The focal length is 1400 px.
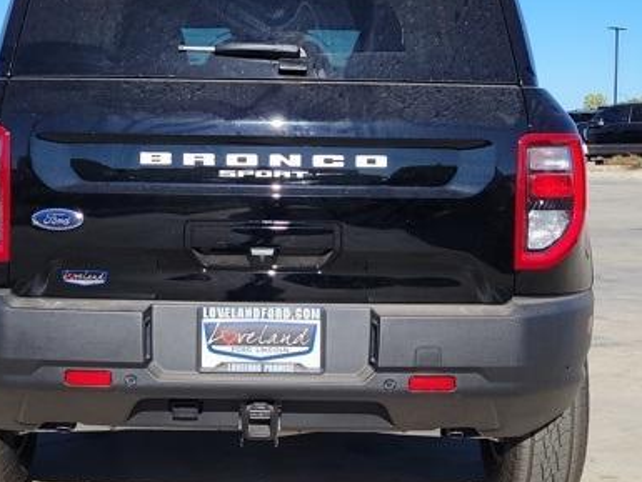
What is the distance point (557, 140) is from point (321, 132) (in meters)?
0.68

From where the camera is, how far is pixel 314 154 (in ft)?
12.9

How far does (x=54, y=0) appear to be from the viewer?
13.5ft

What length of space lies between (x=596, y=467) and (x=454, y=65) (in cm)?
203

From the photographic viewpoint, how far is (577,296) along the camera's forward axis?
4138 mm

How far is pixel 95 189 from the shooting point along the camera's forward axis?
3888mm

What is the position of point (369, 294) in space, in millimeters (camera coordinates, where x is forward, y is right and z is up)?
(3933, 134, -149)

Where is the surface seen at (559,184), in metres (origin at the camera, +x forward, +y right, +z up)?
(4.03, 0.68, 0.16)

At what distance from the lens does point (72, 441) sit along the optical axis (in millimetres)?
5641

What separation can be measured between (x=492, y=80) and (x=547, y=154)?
0.27 m

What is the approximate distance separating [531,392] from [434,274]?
17.6 inches

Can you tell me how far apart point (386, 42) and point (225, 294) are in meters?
0.90

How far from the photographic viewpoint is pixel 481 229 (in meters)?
3.96

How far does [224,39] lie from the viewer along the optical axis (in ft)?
13.5

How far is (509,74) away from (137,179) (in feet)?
3.68

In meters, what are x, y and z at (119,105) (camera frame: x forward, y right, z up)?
(3.92, -0.57, 0.38)

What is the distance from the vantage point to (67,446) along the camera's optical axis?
555 centimetres

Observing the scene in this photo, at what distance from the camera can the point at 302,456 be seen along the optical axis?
5.45 meters
